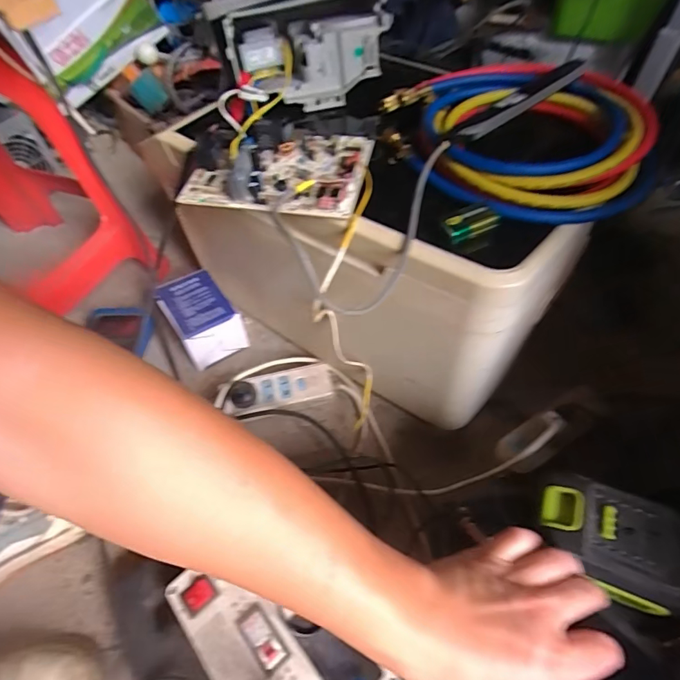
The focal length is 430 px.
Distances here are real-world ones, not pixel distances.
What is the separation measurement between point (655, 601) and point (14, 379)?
0.43 metres

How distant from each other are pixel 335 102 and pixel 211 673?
1.912 ft

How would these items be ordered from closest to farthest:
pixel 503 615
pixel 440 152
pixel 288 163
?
pixel 503 615, pixel 440 152, pixel 288 163

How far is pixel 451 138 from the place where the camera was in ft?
1.26

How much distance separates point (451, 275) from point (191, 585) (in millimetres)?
373

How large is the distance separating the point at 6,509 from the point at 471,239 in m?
0.52

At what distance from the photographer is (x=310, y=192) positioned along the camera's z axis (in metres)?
0.40

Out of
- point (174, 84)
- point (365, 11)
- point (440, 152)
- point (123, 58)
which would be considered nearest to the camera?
point (440, 152)

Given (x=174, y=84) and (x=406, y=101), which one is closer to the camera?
(x=406, y=101)

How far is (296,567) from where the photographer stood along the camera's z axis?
0.22m

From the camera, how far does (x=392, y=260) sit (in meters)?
0.39

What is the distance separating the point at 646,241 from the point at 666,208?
17.4 cm

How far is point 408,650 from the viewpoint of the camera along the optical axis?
0.754 feet

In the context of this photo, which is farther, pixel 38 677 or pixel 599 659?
pixel 38 677

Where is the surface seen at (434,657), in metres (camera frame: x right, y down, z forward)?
(0.051, 0.170, 0.232)

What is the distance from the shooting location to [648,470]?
1.786ft

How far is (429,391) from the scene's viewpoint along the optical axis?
20.16 inches

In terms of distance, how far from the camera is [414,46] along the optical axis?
31.10 inches

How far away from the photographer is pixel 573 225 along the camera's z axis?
1.222 ft

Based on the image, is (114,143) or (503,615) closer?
(503,615)

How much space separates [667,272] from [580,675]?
0.70 meters

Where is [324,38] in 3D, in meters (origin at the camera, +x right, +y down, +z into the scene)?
(-0.017, -0.332, 0.478)

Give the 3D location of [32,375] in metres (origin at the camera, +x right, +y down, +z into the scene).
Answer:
(-0.124, 0.014, 0.175)
